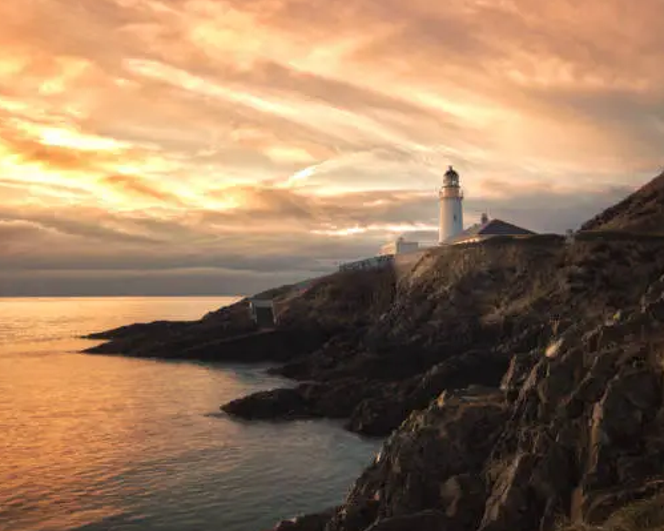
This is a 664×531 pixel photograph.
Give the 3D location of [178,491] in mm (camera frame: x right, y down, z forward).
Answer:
(-5734, 8483, 20969)

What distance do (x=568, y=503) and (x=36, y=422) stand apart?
112 feet

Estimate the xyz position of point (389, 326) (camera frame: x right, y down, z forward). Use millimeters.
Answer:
(5661, 6144, 57282)

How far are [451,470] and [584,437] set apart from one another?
2931 mm

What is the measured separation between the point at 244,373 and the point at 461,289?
22.8 metres

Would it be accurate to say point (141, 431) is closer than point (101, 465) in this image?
No

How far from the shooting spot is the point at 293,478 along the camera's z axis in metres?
22.7

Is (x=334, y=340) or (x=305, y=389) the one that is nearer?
(x=305, y=389)

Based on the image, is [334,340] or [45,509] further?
[334,340]

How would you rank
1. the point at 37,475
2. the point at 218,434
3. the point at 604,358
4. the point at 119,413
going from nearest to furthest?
the point at 604,358 < the point at 37,475 < the point at 218,434 < the point at 119,413

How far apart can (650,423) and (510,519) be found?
2659mm

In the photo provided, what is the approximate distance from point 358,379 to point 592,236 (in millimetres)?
29094

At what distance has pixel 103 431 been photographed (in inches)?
1246

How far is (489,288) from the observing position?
55.0 meters

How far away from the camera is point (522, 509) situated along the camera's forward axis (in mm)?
9003

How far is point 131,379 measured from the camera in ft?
169

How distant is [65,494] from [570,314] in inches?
1485

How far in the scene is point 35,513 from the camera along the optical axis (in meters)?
19.0

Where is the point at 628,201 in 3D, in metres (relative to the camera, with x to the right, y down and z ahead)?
(39.77, -8.47, 79.40)

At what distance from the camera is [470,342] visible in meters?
50.0

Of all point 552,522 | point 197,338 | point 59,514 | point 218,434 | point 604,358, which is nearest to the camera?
point 552,522

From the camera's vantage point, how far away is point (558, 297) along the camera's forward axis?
4867 cm

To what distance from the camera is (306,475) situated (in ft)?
75.2
